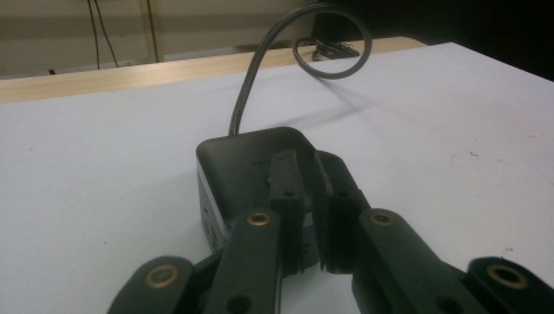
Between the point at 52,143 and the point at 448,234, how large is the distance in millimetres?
292

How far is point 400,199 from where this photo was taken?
21.0 centimetres

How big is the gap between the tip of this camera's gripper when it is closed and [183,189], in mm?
110

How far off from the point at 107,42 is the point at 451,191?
1.352 metres

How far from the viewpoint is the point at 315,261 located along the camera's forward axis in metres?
0.156

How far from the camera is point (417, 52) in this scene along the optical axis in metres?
0.469

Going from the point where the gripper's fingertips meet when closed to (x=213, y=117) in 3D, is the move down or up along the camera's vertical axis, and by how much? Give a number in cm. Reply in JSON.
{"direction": "up", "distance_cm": 4.4}

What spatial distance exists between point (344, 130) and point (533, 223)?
0.159 metres

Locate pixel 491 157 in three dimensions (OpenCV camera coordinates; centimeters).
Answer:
(20.3, 0.0, 26.6)

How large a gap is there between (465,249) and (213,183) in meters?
0.169

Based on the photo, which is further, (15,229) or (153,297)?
(15,229)

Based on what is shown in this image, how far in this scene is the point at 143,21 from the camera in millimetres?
1201

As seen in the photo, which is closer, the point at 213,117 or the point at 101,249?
the point at 101,249

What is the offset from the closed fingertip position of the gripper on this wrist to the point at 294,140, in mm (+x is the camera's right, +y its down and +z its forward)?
(0, -16, 40)

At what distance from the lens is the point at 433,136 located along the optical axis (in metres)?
0.281

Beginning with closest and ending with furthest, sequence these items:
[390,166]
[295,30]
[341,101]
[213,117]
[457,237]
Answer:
[457,237] < [390,166] < [213,117] < [341,101] < [295,30]

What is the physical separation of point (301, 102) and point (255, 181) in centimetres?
18.7

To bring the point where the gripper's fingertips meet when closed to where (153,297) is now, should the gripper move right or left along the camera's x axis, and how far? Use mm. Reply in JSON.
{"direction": "left", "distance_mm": 32}

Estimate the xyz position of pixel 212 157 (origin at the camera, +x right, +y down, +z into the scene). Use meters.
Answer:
(-0.031, 0.000, 0.136)

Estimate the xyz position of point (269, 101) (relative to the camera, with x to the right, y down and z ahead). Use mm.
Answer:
(-8, -58, 294)

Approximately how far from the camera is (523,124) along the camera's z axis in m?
0.323

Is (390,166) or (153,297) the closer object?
(153,297)

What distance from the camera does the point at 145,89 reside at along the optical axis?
284 millimetres

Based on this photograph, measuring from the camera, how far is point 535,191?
236 mm

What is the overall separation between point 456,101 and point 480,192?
0.168 meters

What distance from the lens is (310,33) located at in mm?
1583

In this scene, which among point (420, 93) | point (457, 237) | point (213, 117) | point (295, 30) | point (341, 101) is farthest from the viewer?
point (295, 30)
